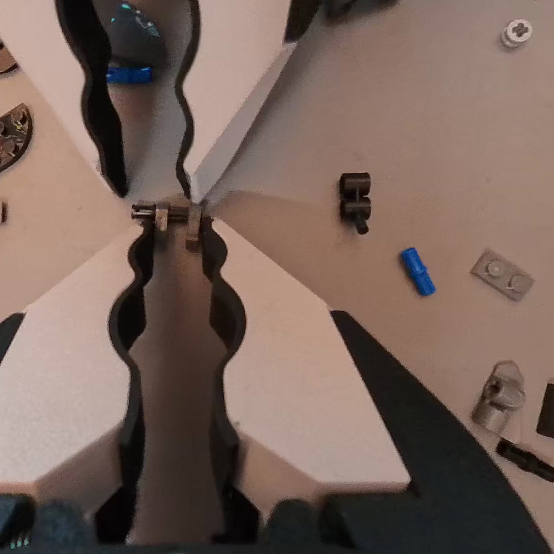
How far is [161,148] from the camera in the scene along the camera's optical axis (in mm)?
151

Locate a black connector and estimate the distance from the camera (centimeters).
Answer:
(355, 199), 15.1 centimeters

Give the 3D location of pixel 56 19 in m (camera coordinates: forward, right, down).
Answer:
(0.090, -0.049, -0.057)

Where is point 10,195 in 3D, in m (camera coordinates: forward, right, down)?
(0.144, -0.096, -0.029)

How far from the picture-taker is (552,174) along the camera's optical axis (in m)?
0.165

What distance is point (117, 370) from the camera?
0.249 feet

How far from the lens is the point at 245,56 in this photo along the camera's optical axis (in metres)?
0.097

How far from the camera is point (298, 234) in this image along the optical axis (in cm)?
15.6

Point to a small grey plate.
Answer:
[502, 274]

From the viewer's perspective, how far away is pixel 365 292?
0.157 m

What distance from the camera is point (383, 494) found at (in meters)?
0.067

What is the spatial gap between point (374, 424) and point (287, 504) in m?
0.021

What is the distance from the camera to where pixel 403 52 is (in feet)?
0.530
